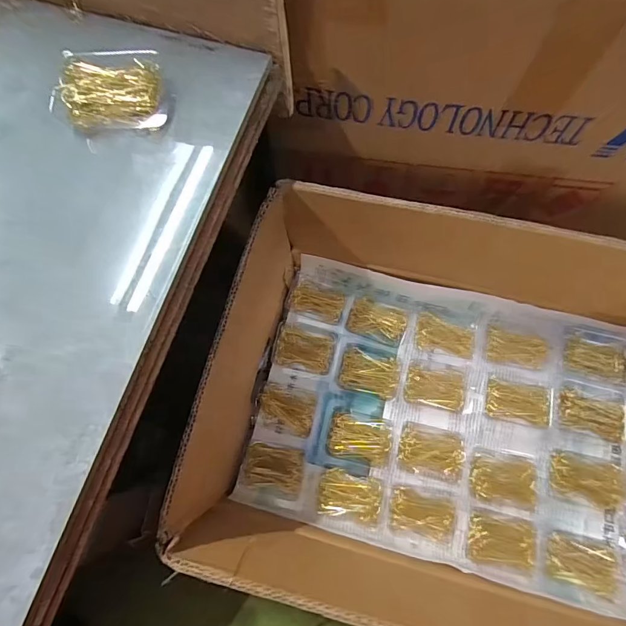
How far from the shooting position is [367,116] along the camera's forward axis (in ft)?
1.292

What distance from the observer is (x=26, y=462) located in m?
0.236

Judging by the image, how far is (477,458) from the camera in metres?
0.470

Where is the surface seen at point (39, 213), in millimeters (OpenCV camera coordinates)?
(-200, -73, 289)

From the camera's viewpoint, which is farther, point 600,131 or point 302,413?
point 302,413

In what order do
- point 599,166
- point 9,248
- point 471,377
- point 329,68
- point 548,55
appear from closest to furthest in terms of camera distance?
1. point 9,248
2. point 548,55
3. point 329,68
4. point 599,166
5. point 471,377

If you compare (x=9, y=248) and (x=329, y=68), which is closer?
(x=9, y=248)

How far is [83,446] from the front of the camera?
236mm

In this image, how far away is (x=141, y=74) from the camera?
0.287 m

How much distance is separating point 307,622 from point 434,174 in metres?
0.475

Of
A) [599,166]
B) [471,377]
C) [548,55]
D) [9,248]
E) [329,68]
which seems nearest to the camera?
[9,248]

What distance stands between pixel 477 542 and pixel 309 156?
0.483 meters

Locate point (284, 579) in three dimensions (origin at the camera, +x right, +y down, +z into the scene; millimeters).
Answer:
(-20, 192, 287)

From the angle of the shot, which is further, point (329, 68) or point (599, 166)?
point (599, 166)

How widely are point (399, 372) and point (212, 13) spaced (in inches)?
16.16

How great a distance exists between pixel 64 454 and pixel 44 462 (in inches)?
0.47

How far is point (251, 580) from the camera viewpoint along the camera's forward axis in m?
0.277

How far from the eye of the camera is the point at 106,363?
0.250 meters

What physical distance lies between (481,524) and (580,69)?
0.456m

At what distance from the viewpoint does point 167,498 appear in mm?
293

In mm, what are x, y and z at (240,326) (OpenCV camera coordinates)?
(-67, 12, 367)

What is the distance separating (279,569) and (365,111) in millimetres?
412

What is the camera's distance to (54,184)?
0.982 feet
